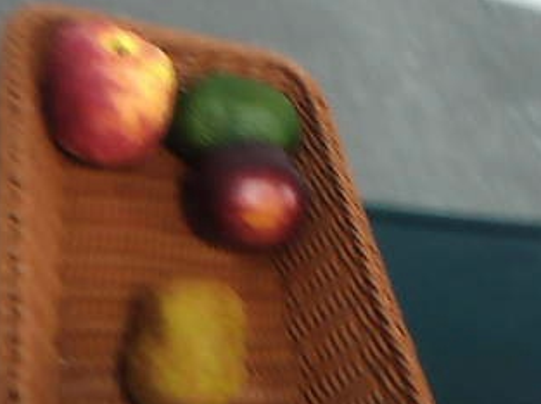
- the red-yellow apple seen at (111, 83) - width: 68 mm
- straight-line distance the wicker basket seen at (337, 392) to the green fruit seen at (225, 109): 174 mm
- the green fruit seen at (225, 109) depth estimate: 451 mm
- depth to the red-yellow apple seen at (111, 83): 407 mm
